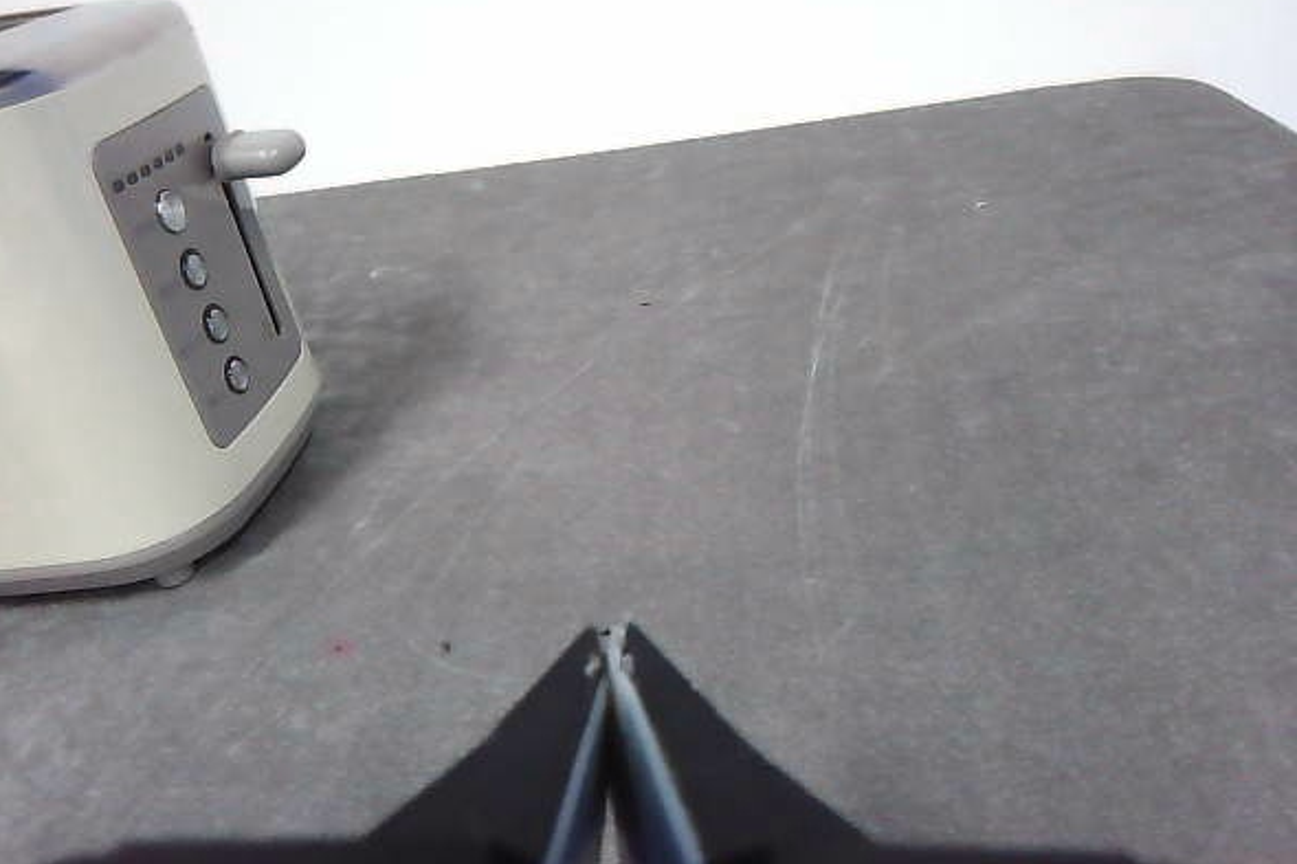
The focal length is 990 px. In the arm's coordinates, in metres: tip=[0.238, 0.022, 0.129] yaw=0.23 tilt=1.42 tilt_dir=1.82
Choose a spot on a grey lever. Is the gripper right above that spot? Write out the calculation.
Grey lever: at (258, 152)
Where the gripper would land: below the image
Error right in the image ≈ -0.125 m
Error up in the image ≈ 0.268 m
Image right, in the arm's axes = (cos(yaw), sin(yaw)) = (cos(0.23), sin(0.23)) = (0.974, 0.228)
Image up, in the arm's axes = (-sin(yaw), cos(yaw)) = (-0.228, 0.974)
Move = error right × image right + error up × image up = -0.125 × (0.974, 0.228) + 0.268 × (-0.228, 0.974) = (-0.183, 0.233) m
New position = tip + move = (0.238, 0.022) + (-0.183, 0.233) = (0.055, 0.255) m
Distance to move = √((-0.183)² + 0.233²) = 0.296 m
Lined up (within 0.02 m)? 0.296 ≥ 0.02, so no
